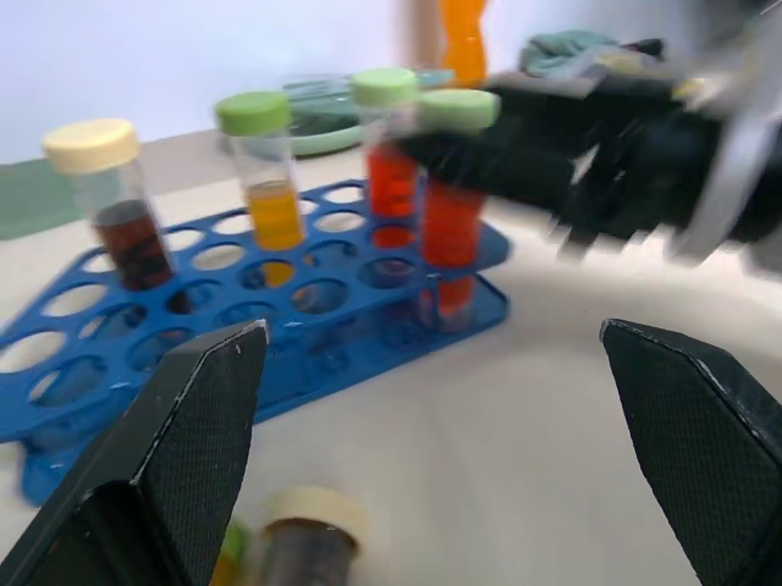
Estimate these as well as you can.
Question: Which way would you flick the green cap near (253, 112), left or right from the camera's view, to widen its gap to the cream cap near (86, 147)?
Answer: right

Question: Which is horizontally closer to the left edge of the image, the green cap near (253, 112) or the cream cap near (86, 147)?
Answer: the cream cap

